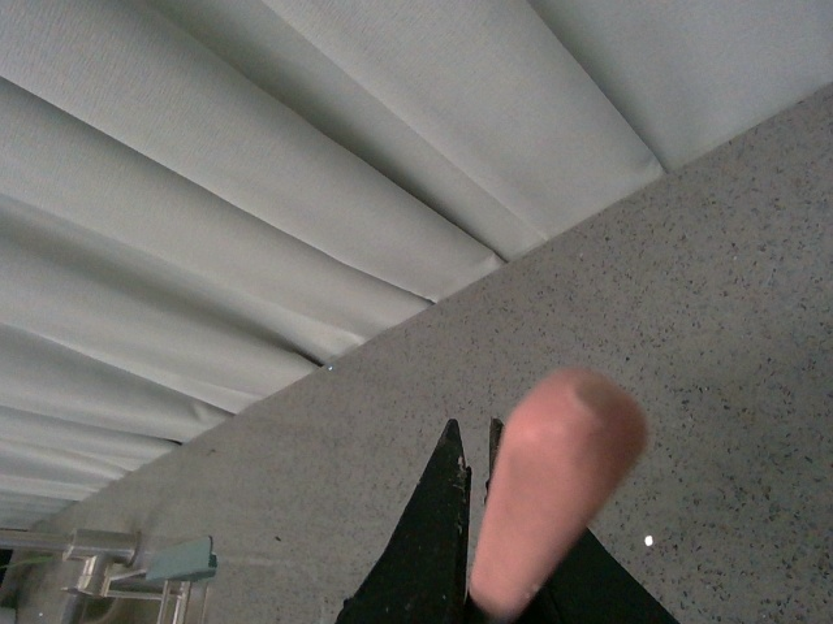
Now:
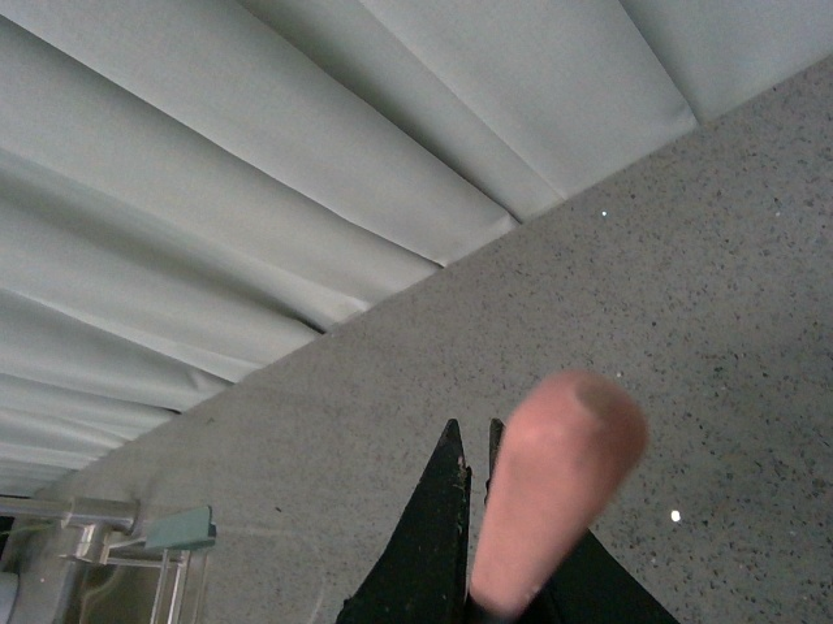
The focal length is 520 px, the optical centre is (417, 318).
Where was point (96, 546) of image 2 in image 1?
[97, 578]
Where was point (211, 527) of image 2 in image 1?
[212, 557]
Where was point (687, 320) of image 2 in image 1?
[657, 356]
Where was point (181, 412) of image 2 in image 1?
[183, 443]
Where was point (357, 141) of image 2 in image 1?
[350, 192]
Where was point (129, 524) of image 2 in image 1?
[130, 556]
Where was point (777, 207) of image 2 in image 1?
[734, 251]
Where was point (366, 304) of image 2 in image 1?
[362, 338]
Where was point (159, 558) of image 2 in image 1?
[159, 590]
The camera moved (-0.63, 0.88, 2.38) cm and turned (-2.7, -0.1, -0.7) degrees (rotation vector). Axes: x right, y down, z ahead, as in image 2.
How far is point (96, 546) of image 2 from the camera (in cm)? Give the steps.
Same point in image 1: (97, 578)
Lens distortion: small
With the camera's turn undone = (97, 578) rotated by (2.7, 0.1, 0.7) degrees = (102, 544)
Shift in x = 102 - 96 = 6 px, too small to triangulate
Depth ≈ 76.1 cm
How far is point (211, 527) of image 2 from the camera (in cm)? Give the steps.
Same point in image 1: (212, 557)
Lens distortion: small
With the camera's turn undone = (212, 557) rotated by (2.7, 0.1, 0.7) degrees = (214, 525)
Shift in x = 214 - 211 = 3 px, too small to triangulate
Depth ≈ 60.6 cm
